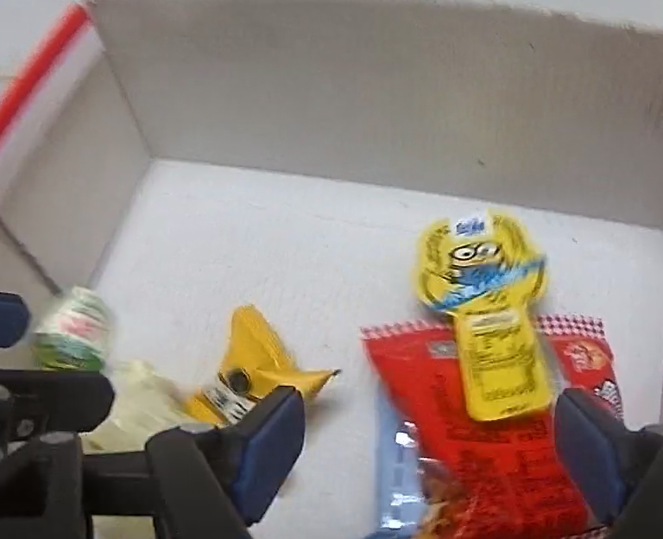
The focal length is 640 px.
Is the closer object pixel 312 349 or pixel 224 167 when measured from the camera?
pixel 312 349

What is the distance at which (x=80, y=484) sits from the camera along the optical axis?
0.083m

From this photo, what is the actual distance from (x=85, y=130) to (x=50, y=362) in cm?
10.5

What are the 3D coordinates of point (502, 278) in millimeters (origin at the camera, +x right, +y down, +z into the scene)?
(64, 4, 235)

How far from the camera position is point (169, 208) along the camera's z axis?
324mm

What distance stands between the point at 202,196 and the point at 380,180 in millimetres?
92

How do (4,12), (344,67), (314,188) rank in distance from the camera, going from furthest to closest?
(4,12)
(314,188)
(344,67)

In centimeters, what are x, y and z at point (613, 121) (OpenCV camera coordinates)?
(10.9, -5.8, 23.0)

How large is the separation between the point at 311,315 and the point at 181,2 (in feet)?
0.474

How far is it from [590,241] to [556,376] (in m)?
0.082

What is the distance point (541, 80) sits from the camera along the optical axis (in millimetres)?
228

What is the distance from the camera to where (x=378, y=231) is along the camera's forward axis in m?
0.295

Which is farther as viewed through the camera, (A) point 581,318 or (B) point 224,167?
(B) point 224,167

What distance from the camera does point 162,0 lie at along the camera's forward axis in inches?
9.81

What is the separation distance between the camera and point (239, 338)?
255mm

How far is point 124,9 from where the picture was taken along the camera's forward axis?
0.848ft

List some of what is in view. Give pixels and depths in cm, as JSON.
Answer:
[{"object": "small yellow packet", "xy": [250, 363], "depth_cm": 24.7}, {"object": "red packet", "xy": [495, 440], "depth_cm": 19.2}, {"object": "yellow minion pouch", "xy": [484, 301], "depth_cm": 22.8}, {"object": "small round green-white snack", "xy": [72, 327], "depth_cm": 27.5}]

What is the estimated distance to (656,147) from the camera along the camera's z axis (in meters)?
0.231
